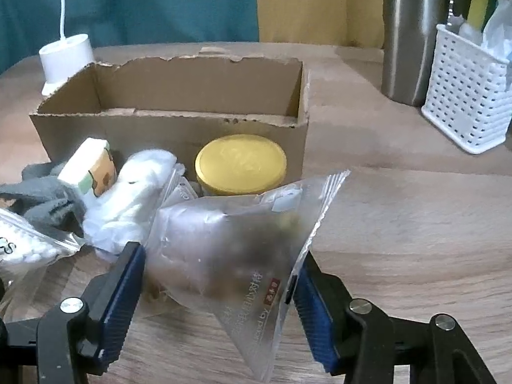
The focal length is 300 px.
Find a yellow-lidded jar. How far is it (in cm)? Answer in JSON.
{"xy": [241, 165], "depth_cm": 18.5}
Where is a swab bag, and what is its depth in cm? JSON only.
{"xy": [8, 246], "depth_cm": 13.5}
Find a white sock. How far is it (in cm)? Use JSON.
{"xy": [132, 199], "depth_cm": 19.2}
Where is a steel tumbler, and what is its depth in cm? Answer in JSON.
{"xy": [411, 37], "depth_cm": 27.1}
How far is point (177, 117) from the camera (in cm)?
20.8
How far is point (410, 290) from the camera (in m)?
0.160
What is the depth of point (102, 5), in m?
0.526
